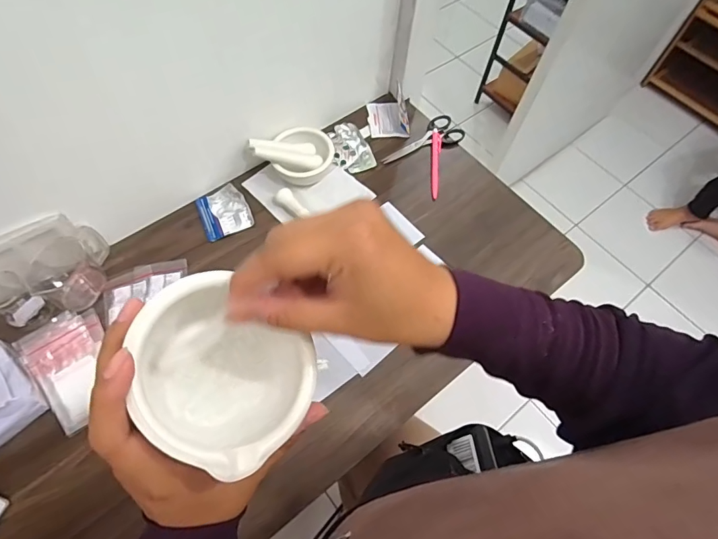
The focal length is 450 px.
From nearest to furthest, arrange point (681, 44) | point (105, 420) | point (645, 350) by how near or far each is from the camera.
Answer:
point (105, 420)
point (645, 350)
point (681, 44)

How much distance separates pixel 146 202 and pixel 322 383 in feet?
1.300

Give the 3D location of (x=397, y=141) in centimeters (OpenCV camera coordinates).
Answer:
(6.5, -21.7, 76.3)

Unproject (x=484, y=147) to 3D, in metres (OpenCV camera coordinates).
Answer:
(0.517, -0.500, 1.843)

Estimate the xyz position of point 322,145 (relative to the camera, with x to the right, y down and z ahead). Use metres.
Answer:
(-0.057, -0.197, 0.713)

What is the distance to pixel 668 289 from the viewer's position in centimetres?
160.9

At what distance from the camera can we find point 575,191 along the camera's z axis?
165.8 cm

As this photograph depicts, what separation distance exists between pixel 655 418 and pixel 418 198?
486 mm

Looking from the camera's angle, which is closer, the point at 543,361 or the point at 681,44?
the point at 543,361

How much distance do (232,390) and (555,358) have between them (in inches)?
7.48

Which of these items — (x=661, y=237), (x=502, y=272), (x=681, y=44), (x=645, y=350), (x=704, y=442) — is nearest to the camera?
(x=704, y=442)

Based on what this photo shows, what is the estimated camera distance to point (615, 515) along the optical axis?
0.185 metres

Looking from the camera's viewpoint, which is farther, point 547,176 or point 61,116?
point 547,176

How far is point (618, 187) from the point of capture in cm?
166.2

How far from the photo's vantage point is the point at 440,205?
0.701m

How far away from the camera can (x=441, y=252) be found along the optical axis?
0.668 m

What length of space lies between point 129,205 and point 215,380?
0.530 meters

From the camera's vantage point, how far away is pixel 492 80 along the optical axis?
1805 mm

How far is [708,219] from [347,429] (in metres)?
1.711

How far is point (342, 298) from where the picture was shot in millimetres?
216

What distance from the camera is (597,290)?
1597 mm

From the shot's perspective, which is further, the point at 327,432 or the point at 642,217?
the point at 642,217

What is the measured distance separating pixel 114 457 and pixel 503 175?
5.291ft
